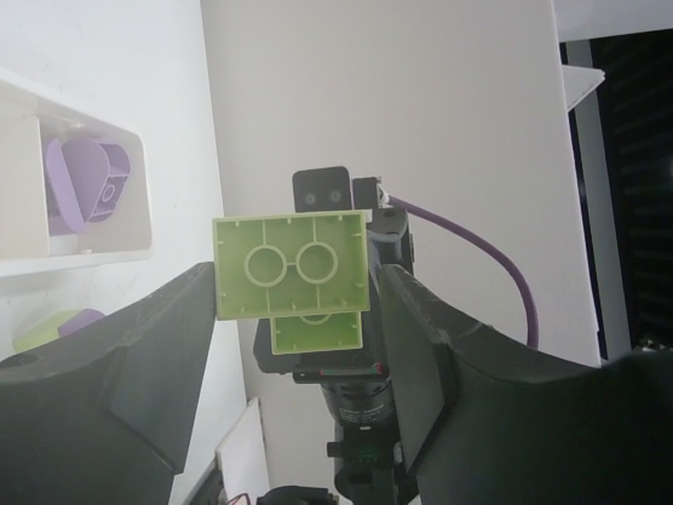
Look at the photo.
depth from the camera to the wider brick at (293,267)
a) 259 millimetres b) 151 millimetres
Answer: b
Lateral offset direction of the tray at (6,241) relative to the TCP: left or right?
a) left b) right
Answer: a
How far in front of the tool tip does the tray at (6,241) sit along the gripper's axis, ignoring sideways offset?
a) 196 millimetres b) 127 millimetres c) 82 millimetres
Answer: c
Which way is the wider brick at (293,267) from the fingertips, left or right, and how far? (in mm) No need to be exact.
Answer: 4 millimetres left.
